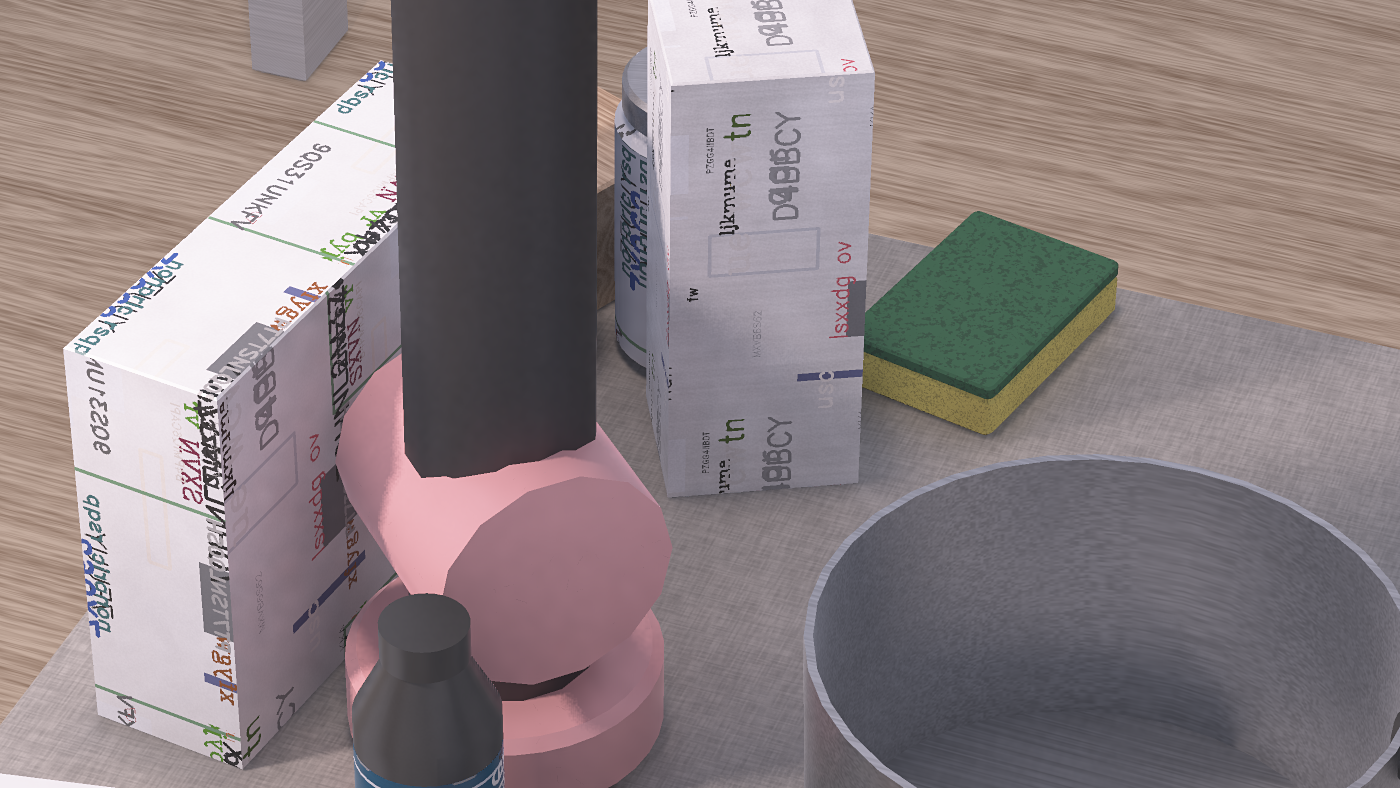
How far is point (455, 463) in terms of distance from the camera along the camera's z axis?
145.5cm

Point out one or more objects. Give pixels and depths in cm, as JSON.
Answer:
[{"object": "sponge", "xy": [984, 321], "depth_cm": 171.4}, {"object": "box", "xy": [239, 442], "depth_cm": 146.1}]

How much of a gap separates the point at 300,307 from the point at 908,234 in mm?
1901

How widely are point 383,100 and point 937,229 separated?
1.80 metres

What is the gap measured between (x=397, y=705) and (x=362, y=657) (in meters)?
0.12

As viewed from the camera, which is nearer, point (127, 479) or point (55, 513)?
point (127, 479)

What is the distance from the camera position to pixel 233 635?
59.00 inches

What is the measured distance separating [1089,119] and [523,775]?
204.7cm

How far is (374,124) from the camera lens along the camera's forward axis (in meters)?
1.57

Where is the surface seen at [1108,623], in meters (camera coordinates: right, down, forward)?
(0.143, 0.080, 1.536)

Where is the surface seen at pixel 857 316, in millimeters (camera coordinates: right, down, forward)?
(58, -29, 1622)

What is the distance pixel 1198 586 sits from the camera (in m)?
1.52

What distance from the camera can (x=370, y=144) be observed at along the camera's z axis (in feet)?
5.12

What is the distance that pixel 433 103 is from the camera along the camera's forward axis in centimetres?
137.4

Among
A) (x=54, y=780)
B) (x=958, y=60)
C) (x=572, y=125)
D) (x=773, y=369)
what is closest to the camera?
(x=572, y=125)

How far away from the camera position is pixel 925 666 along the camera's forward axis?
152.6 cm

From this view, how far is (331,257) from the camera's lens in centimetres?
150.3

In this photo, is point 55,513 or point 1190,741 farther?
point 55,513
